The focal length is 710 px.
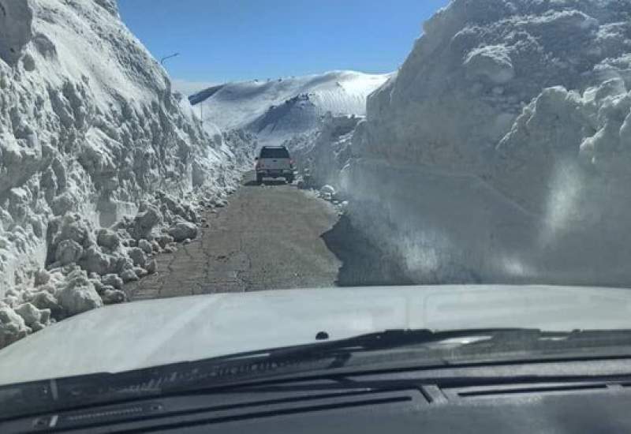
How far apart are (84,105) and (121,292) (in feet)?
15.8

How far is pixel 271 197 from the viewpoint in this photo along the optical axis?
23.2 m

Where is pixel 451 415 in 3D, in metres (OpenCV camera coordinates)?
(0.40, 0.58, 2.08)

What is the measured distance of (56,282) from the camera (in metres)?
8.16

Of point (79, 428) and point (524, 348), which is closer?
point (79, 428)

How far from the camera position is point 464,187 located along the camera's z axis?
10.1 metres

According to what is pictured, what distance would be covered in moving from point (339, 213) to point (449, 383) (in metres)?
15.7

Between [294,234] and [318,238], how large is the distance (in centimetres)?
70

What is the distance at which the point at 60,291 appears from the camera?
7398 millimetres

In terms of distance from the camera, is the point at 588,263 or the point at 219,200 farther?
the point at 219,200

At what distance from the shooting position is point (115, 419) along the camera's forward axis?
209 centimetres

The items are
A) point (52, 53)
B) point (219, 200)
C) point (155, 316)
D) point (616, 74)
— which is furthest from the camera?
point (219, 200)

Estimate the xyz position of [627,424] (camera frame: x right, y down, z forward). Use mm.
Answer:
(894, 593, 2029)

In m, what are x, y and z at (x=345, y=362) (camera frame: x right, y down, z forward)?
(0.11, 0.51, 2.47)

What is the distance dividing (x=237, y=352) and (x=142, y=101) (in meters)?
16.9

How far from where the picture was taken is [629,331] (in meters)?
2.84

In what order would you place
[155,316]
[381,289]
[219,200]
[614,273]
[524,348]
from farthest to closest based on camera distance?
1. [219,200]
2. [614,273]
3. [381,289]
4. [155,316]
5. [524,348]

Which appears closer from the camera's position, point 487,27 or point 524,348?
point 524,348

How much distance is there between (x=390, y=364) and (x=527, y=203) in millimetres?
6522

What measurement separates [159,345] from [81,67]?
1272cm

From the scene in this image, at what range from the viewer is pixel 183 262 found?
1086 cm

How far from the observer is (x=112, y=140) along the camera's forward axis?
1393 cm

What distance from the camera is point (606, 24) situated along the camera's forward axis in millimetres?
11070
